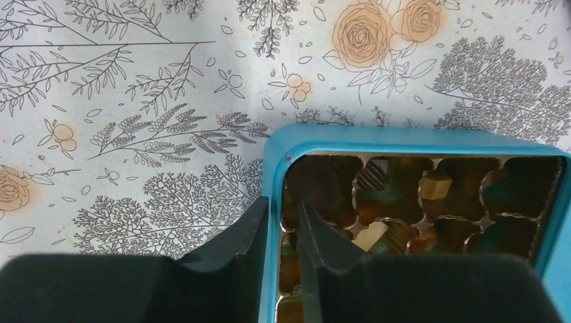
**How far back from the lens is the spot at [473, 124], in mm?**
213

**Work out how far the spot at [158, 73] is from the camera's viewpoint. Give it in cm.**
16.8

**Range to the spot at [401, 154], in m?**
0.149

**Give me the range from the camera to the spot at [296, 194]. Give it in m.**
0.172

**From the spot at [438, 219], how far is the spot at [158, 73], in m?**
0.193

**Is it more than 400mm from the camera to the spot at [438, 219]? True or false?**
False.

